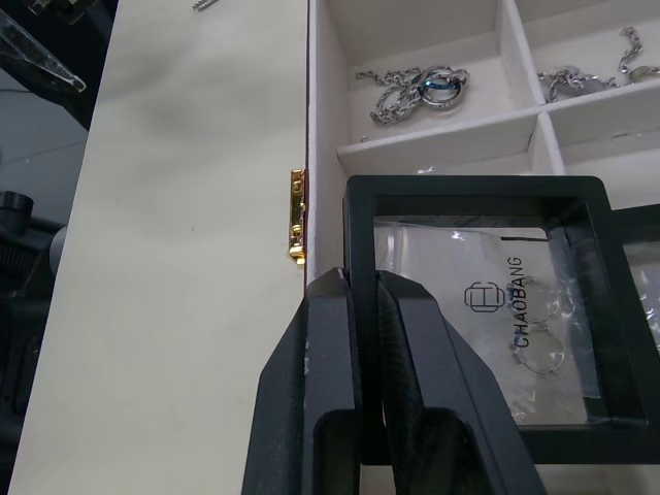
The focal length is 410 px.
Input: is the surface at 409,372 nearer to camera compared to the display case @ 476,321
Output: yes
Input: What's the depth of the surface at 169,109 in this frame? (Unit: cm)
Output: 25.6 cm from the camera.
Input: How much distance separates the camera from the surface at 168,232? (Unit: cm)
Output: Estimated at 22.0 cm.
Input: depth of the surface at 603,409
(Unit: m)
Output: Its depth is about 0.094 m.
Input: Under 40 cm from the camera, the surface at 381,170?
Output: yes
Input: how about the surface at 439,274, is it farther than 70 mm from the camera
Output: yes
